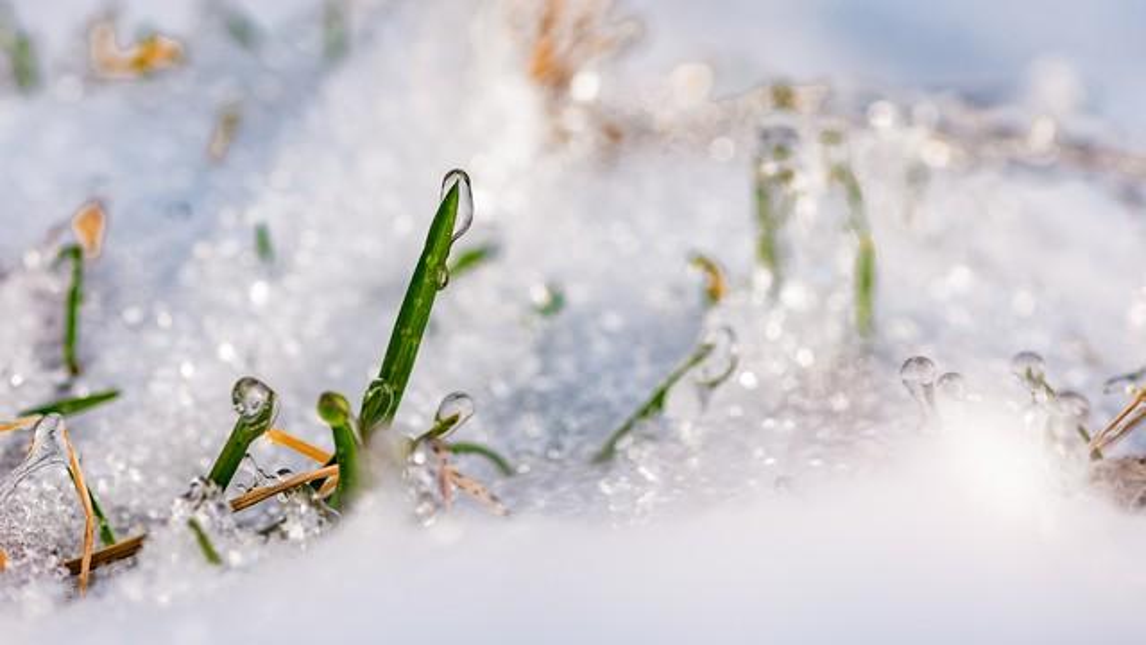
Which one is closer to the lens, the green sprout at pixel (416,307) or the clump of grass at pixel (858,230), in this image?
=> the green sprout
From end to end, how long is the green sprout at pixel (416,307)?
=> about 1.2 in
